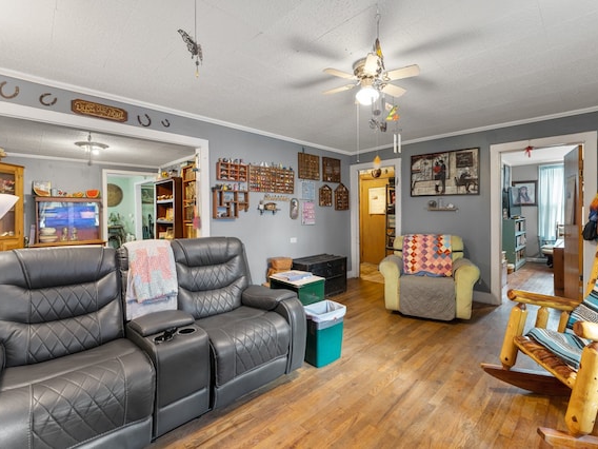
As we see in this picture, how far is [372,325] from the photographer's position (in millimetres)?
3251

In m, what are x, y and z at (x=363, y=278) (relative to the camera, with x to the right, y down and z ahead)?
(1.26, 1.05, 5.51)

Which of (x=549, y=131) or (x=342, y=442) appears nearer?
(x=342, y=442)

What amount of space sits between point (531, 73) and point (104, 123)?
3901mm

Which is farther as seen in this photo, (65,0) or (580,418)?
(65,0)

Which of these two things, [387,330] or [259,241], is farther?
[259,241]

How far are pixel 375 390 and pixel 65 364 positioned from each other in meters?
1.90

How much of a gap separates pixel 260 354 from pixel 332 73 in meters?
2.01

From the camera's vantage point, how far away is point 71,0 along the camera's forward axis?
1621 millimetres

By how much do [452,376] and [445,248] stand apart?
1800 millimetres

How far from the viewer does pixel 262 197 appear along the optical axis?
13.9 ft

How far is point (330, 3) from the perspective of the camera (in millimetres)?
1591

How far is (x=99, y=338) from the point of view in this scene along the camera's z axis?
6.04ft

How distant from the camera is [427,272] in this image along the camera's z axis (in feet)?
11.7

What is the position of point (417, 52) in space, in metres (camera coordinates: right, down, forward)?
(0.86, -1.25, 2.06)

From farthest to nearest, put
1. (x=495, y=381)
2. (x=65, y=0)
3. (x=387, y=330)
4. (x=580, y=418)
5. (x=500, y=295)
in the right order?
1. (x=500, y=295)
2. (x=387, y=330)
3. (x=495, y=381)
4. (x=65, y=0)
5. (x=580, y=418)

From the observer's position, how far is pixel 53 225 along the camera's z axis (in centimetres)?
509

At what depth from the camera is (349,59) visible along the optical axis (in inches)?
85.8

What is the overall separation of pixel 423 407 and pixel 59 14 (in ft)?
10.8

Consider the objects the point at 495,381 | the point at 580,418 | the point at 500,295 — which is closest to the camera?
the point at 580,418

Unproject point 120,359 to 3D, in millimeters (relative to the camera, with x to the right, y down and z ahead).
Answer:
(-919, 700, 1526)

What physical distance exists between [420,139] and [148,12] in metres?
3.96

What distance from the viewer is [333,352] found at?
2.47m
